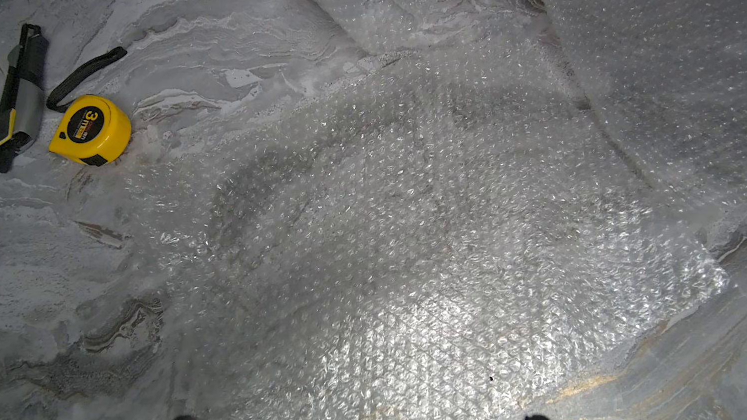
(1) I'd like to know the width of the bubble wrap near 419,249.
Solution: 413 millimetres.
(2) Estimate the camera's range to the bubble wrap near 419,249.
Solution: 291 millimetres.
